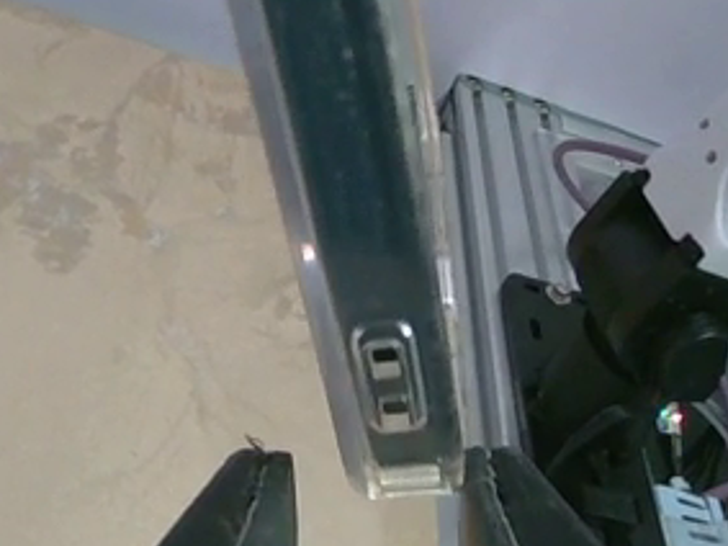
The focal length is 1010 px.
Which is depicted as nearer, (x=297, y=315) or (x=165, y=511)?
(x=165, y=511)

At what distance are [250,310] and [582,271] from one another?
0.562 feet

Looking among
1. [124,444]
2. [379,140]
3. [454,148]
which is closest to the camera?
[379,140]

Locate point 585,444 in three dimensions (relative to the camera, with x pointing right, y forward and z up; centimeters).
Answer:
(11.1, 52.0, -8.5)

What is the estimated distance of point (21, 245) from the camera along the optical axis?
502mm

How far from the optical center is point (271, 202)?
0.598 m

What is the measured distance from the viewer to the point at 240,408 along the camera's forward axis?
485 mm

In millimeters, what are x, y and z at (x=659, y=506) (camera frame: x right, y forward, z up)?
(155, 543, -120)

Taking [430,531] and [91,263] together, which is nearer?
[430,531]

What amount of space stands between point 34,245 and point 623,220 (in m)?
0.289

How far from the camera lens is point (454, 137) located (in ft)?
2.476

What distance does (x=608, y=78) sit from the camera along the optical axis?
2.615ft

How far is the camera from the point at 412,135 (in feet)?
0.240

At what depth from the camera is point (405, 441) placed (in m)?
0.088

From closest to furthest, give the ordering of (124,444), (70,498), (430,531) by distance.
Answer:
(70,498) < (124,444) < (430,531)

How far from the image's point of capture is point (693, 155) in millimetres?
444

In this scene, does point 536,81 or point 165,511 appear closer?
point 165,511

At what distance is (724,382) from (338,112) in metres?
0.604

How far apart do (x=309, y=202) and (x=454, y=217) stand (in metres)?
0.603

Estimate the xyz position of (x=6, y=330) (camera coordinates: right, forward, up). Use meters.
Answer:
(-0.163, 0.464, -0.026)

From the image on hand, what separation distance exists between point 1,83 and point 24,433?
0.243 m

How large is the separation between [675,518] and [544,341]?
0.384 feet

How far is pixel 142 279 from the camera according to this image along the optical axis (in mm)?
517
